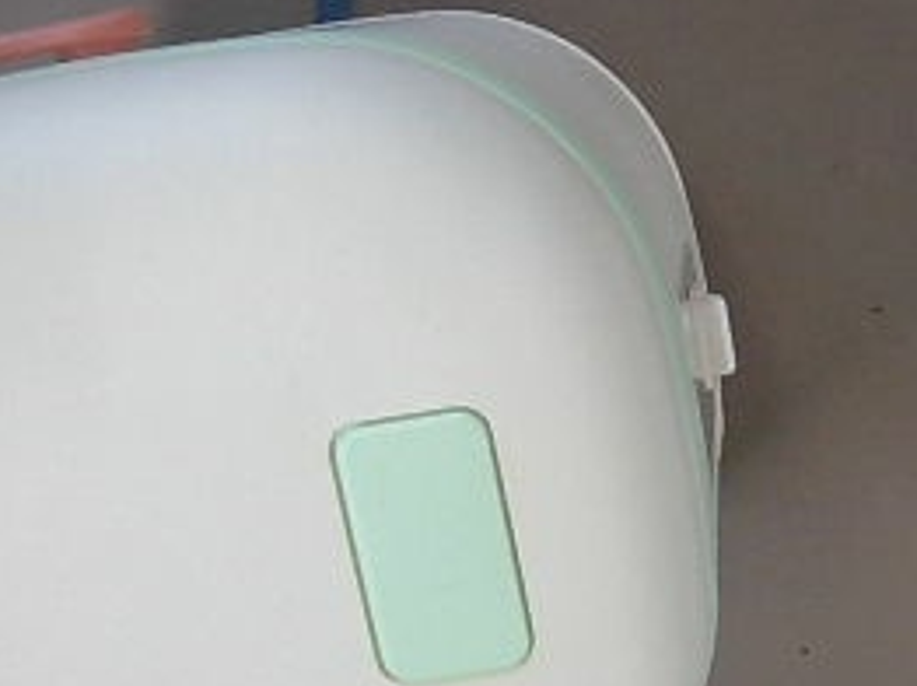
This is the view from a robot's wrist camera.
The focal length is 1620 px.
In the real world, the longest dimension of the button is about 4.5 cm.
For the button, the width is 2.6 cm.
